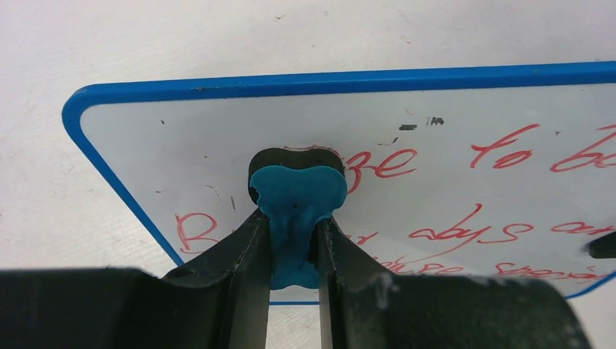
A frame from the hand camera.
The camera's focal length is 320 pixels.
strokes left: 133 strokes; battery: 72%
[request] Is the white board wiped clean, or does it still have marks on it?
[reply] Still marked
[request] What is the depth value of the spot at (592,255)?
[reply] 180 millimeters
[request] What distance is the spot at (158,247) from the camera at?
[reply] 265 millimeters
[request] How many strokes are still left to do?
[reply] There are 133 strokes left.
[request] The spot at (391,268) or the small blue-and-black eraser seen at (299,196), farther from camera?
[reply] The spot at (391,268)
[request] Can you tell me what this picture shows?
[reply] A dark gripper holds a blue-and-black eraser against a blue-framed whiteboard with red handwriting on it.
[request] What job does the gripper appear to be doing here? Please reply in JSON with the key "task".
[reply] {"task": "wiping red writing off a whiteboard with an eraser"}
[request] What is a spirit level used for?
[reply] A spirit level is used to check whether a surface is perfectly horizontal or vertical.
